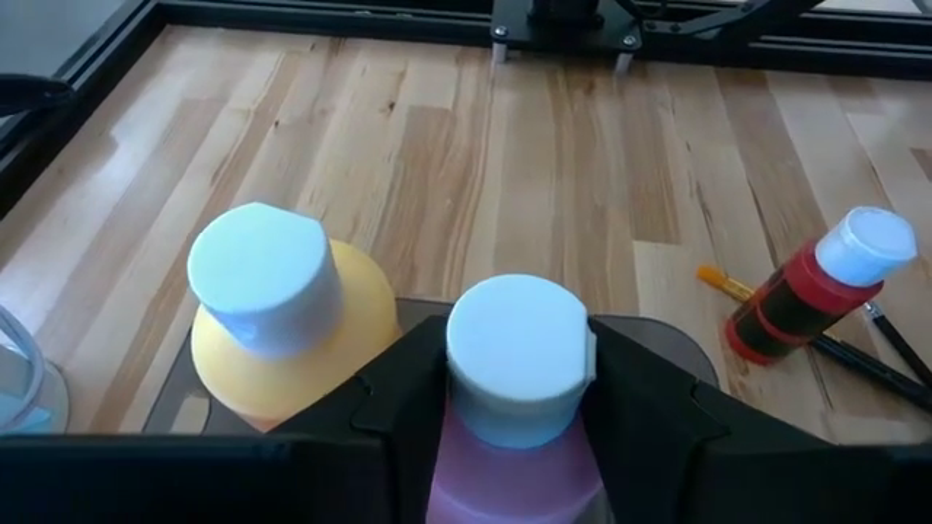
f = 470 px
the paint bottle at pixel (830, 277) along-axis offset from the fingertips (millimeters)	89
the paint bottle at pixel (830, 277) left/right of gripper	right
